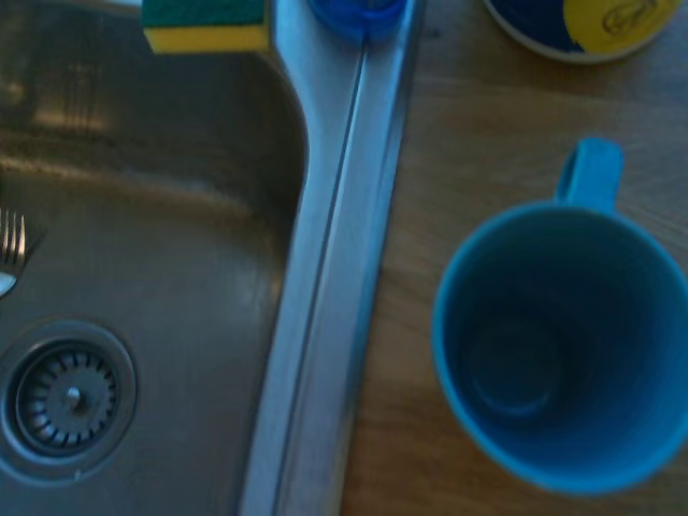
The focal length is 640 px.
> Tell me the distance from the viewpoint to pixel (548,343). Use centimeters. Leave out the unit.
29.7
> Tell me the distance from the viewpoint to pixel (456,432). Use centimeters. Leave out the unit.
28.9
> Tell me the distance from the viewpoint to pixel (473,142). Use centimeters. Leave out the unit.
32.5
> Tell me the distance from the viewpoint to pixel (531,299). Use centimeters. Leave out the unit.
27.1
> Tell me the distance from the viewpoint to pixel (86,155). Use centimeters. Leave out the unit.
51.2
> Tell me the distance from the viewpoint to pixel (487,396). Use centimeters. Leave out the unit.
29.7
